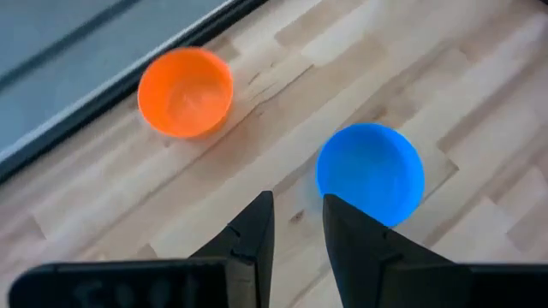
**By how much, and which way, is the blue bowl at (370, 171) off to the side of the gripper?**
Right: 11.0 cm

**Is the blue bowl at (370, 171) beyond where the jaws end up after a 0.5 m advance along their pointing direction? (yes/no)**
No

